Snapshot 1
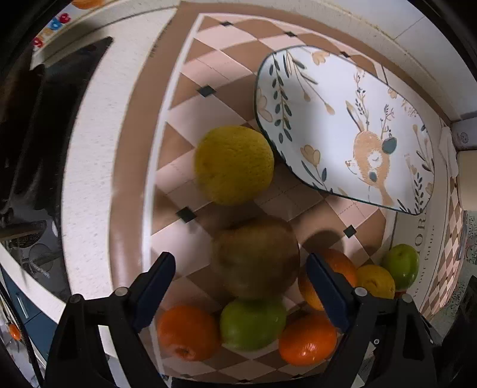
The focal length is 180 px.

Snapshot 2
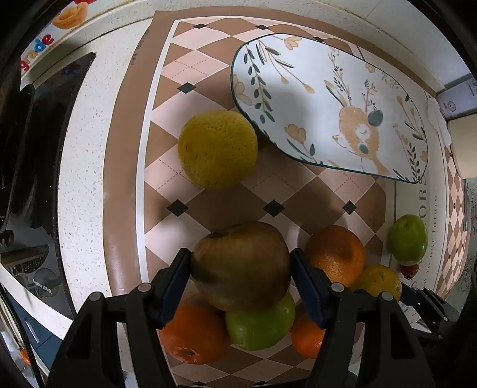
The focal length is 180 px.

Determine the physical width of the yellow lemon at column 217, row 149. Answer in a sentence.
From the image, the width of the yellow lemon at column 217, row 149 is estimated at 5.3 centimetres.

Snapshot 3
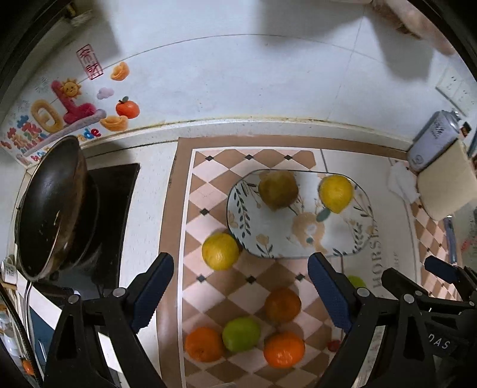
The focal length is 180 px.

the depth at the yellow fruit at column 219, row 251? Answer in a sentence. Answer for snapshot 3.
From the lens, the yellow fruit at column 219, row 251 is about 25.4 centimetres away.

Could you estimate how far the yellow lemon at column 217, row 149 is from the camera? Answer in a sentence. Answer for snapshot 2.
The yellow lemon at column 217, row 149 sits 10.4 centimetres from the camera.

